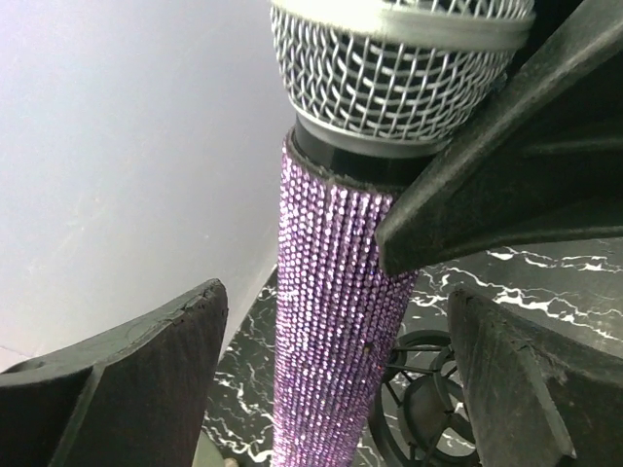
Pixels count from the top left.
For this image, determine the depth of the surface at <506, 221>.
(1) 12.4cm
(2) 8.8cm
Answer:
2
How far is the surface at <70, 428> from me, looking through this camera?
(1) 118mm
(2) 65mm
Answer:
2
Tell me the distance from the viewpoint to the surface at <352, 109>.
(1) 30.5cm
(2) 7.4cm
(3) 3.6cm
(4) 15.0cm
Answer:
2
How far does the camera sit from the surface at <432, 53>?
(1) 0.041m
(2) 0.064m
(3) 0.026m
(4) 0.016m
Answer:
2
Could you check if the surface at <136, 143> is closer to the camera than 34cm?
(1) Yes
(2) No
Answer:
2
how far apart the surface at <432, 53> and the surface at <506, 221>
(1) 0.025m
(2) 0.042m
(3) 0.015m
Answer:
2
